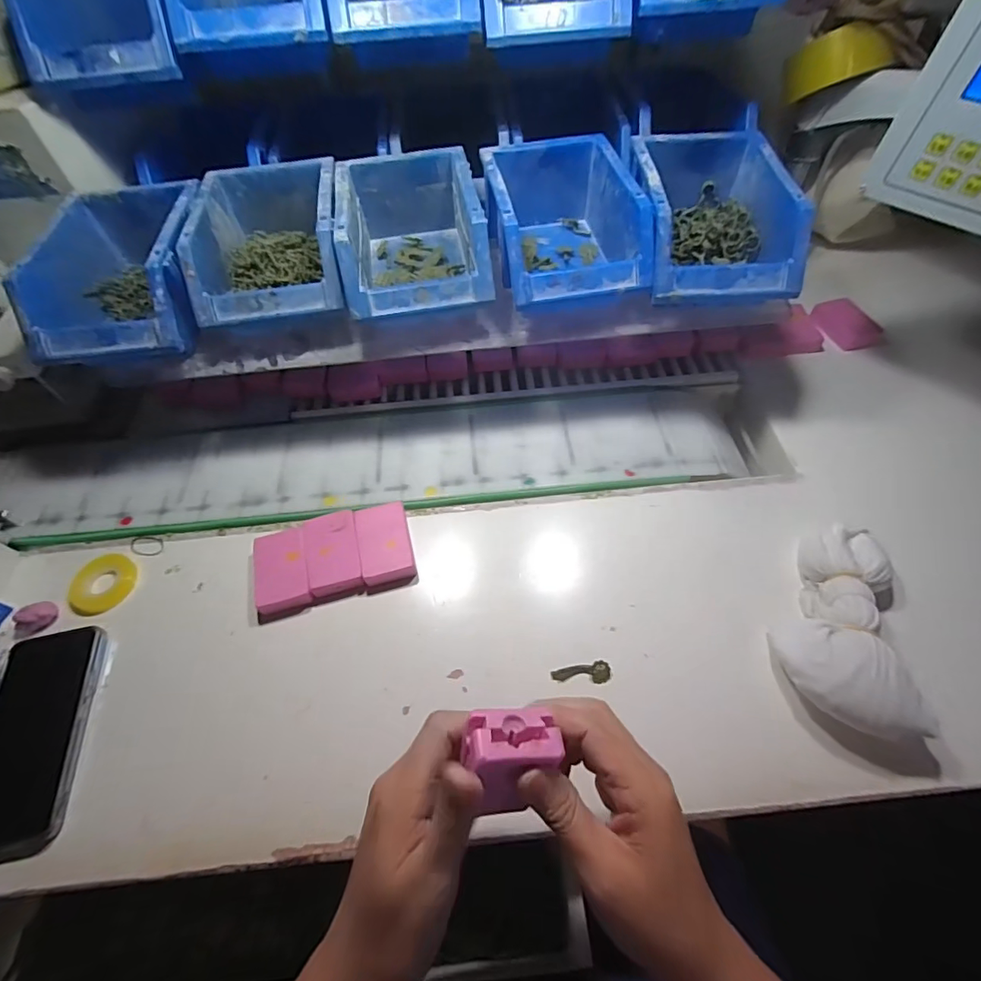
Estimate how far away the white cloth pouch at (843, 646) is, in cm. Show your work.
Edges: (833, 525), (895, 741)
Actual span ≈ 16.8 cm
Span in pixels = sqrt((895 - 833)^2 + (741 - 525)^2) = 225 px
Focal length ≈ 490 px
Depth = focal length * actual span / span in pixels = 490 * 16.8 / 225 = 36.6 cm
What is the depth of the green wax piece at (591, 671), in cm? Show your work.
Edges: (552, 680), (611, 667)
Actual span ≈ 4.6 cm
Span in pixels = sqrt((611 - 552)^2 + (680 - 667)^2) = 60 px
Depth = focal length * actual span / span in pixels = 490 * 4.6 / 60 = 37.6 cm
